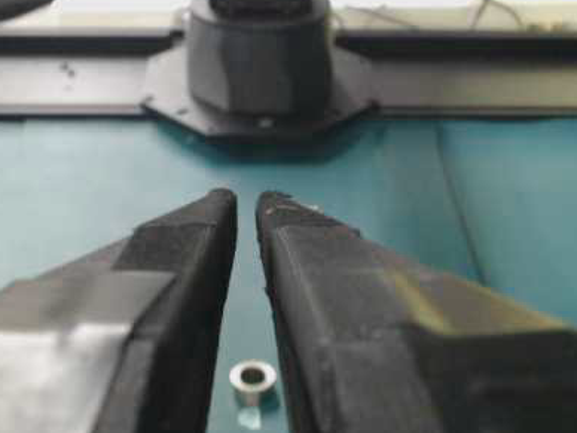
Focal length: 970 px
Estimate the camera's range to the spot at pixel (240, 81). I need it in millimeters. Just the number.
692
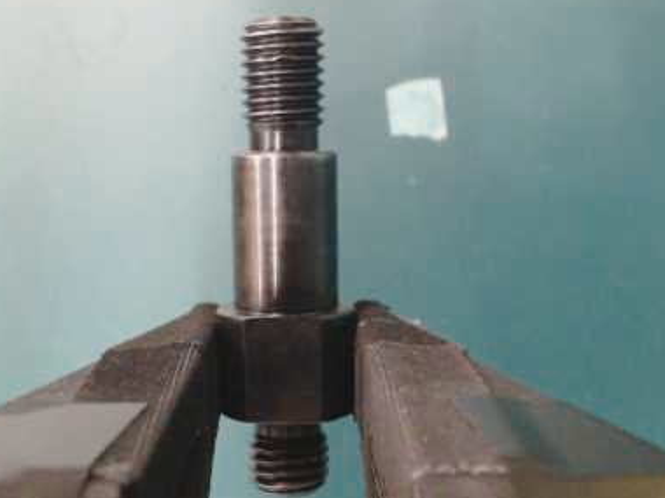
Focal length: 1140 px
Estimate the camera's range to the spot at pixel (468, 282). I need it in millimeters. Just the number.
229
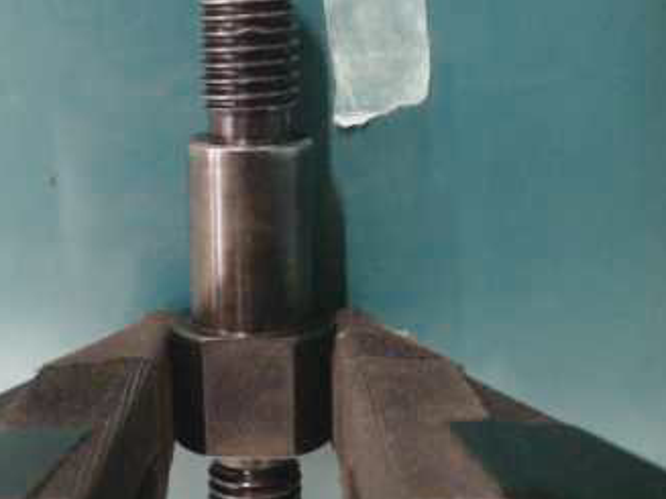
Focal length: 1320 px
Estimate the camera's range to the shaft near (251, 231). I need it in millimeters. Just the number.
148
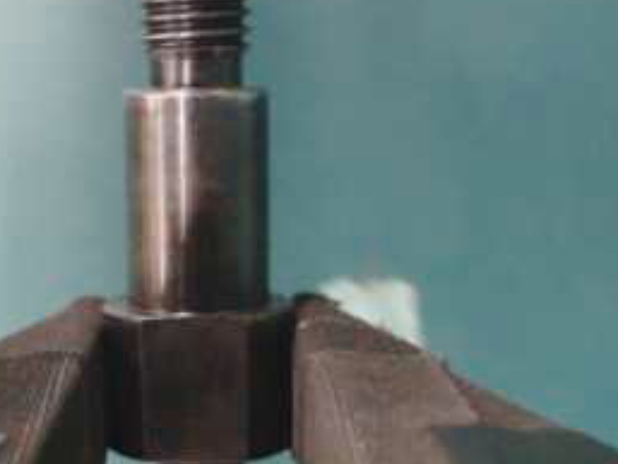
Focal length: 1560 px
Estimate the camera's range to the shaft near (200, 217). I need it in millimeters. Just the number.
147
